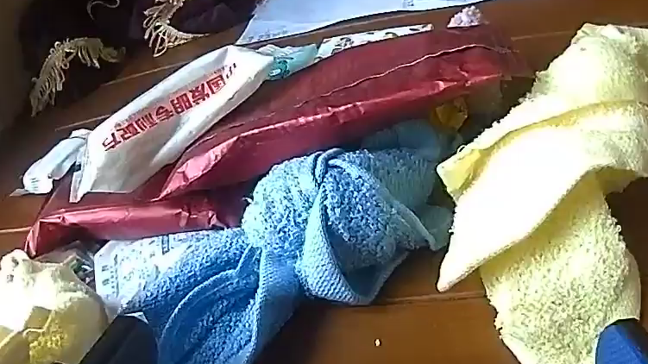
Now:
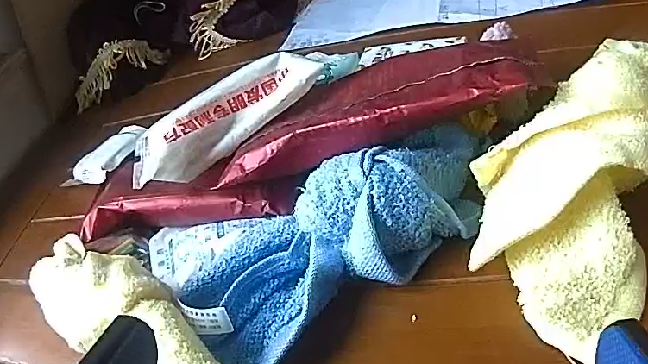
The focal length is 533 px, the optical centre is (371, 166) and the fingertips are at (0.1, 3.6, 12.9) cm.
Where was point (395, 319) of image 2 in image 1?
[357, 345]
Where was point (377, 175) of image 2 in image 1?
[331, 183]
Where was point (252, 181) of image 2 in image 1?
[197, 190]
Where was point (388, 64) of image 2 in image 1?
[347, 55]
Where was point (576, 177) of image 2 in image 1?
[560, 180]
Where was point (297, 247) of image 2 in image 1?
[246, 264]
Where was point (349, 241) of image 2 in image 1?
[303, 258]
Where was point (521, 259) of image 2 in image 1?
[498, 276]
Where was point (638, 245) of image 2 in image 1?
[631, 256]
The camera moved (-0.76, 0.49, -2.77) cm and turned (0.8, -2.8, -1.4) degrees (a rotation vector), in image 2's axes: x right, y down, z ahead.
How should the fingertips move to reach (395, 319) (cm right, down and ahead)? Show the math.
In image 1: (357, 345)
Lens distortion: small
Without the rotation = (357, 345) rotated by (-0.8, 2.8, 1.4) degrees = (379, 353)
Shift in y = 353 - 319 = 34 px
Pixels from centre = 353 - 166 = 187 px
Depth = (focal length * move down - pixels from centre * move ahead) / shift = (533 * 0.49 - 187 * (-2.77)) / 34 = (261.17 - (-517.99)) / 34 = 779.16 / 34 = 22.9 cm
Right of the camera ≈ 1.1 cm
Down from the camera ≈ 6.8 cm
From the fingertips = (right, down, depth) - fingertips = (1.1, 6.8, 22.9) - (0.1, 3.6, 12.9) = (1.0, 3.2, 10.0) cm
Would closing now pinch that exact spot? no
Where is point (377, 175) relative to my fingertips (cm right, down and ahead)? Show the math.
In image 1: (331, 183)
Lens distortion: small
Without the rotation = (331, 183) rotated by (-0.8, 2.8, 1.4) degrees = (357, 190)
Shift in x = 357 - 377 = -20 px
Pixels from centre = 357 - 371 = -14 px
Depth = (focal length * move right - pixels from centre * move ahead) / shift = (533 * (-0.76) - (-14) * (-2.77)) / (-20) = (-405.08 - 38.78) / (-20) = -443.86 / (-20) = 22.2 cm
Right of the camera = (x - centre x) * depth / focal length = (377 - 371) * 22.2 / 533 = 0.2 cm
Down from the camera = (y - centre y) * depth / focal length = (175 - 166) * 22.2 / 533 = 0.4 cm
From the fingertips = (right, down, depth) - fingertips = (0.2, 0.4, 22.2) - (0.1, 3.6, 12.9) = (0.1, -3.2, 9.3) cm
Would closing now pinch that exact spot? no
